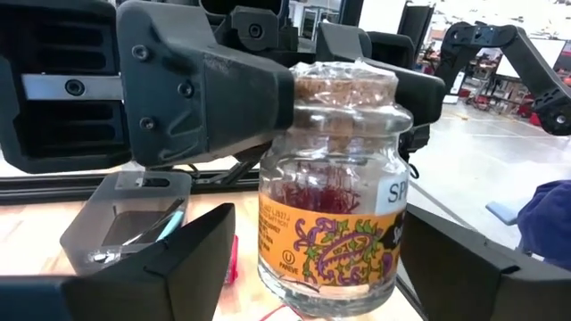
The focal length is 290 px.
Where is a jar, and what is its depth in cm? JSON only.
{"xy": [334, 168], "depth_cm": 6.8}
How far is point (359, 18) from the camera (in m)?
0.55
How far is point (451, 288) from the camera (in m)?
0.07
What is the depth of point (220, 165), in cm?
72.2
